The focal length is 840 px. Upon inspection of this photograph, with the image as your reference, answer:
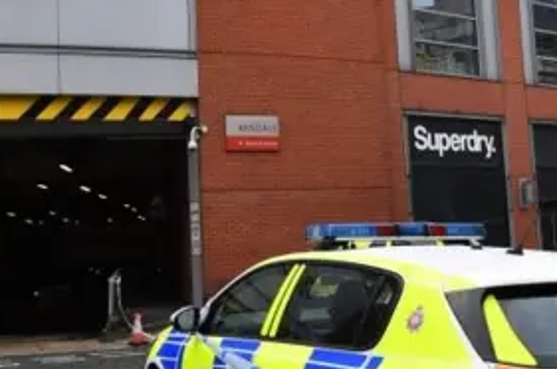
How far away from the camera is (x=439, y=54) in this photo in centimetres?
2083

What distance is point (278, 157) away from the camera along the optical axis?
17.1 meters

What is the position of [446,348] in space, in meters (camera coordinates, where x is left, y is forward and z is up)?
(-0.67, 3.35, -0.65)

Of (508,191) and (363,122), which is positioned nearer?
(363,122)

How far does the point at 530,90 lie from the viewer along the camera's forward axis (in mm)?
22543

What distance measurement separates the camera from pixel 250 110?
1695cm

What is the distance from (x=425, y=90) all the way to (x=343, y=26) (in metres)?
2.94

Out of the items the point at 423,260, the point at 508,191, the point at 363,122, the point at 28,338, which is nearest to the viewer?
the point at 423,260

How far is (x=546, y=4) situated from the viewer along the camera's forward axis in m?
23.7

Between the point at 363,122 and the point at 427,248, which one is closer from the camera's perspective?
the point at 427,248

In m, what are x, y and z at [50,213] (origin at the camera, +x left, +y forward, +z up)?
(9.99, 36.45, -1.26)

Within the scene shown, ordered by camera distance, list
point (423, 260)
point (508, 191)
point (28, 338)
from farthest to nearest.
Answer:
1. point (508, 191)
2. point (28, 338)
3. point (423, 260)

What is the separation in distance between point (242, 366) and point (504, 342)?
1.57 metres

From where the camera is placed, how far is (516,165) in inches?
858

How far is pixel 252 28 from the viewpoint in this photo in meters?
17.2

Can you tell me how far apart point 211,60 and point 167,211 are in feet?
19.9

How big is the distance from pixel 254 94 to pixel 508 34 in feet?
28.0

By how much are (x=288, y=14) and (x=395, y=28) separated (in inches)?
129

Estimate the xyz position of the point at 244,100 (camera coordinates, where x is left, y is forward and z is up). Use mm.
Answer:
(685, 16955, 1686)

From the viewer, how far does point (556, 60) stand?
2368 cm

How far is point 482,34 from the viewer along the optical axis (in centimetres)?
2203

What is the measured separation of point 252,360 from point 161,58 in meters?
12.7

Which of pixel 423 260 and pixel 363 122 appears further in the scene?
pixel 363 122
